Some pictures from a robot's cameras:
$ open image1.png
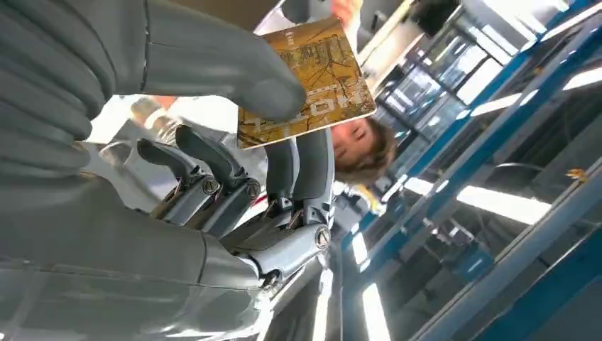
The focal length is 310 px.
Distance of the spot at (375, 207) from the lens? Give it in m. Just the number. 2.27
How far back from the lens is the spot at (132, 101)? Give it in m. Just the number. 0.61
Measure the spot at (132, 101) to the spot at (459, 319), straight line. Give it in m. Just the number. 2.54
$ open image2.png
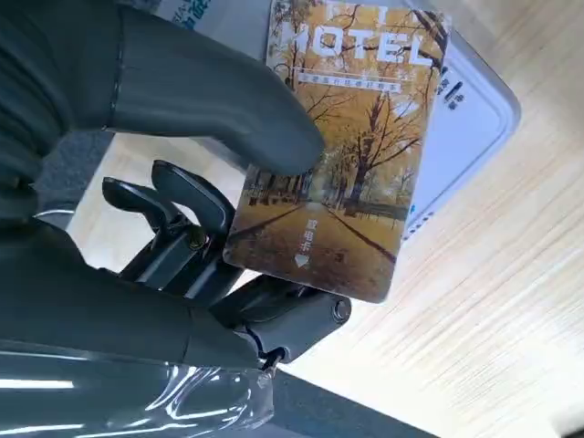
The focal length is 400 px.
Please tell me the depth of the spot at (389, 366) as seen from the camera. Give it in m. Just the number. 0.27
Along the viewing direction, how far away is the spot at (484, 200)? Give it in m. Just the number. 0.20
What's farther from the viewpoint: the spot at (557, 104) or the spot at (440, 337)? spot at (440, 337)
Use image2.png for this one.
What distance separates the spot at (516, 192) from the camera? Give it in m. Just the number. 0.20
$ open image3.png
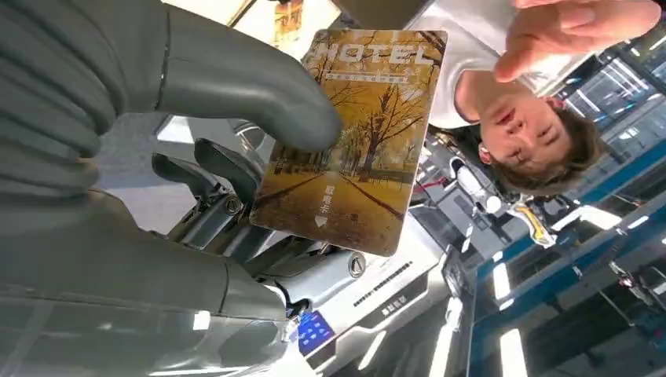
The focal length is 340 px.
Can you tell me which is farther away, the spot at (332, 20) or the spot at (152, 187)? spot at (152, 187)
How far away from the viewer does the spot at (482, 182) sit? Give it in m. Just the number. 2.02
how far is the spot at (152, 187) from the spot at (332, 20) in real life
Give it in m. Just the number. 1.82
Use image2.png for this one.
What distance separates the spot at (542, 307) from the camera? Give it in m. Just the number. 0.24
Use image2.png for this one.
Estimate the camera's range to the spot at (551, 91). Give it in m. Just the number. 0.17
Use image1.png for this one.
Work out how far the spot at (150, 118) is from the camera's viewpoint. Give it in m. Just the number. 0.61
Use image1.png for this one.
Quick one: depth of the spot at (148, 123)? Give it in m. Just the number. 0.61
